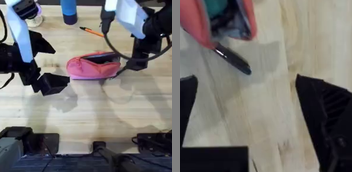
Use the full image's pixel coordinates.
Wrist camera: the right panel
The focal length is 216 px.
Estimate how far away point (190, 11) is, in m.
0.225
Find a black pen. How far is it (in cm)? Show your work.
Position in the image: (230, 58)
Opposite edges: (216, 46), (251, 71)
Size in the image = sqrt((251 - 216)^2 + (71 - 46)^2) = 43 px
True size: about 7.1 cm
Depth = focal length * true size / size in the image = 216 * 7.1 / 43 = 35.7 cm
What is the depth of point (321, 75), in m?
0.408
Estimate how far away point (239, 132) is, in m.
0.408
